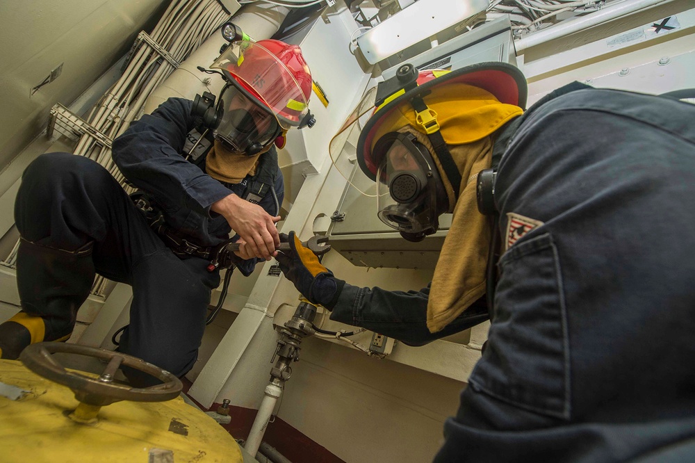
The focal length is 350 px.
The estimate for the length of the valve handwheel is 20.5 cm.
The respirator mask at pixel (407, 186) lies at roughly 58.5 cm from the camera.
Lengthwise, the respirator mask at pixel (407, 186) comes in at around 19.6 cm.
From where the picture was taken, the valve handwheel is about 40.7 cm away.
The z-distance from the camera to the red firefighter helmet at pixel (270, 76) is 94.3 cm.
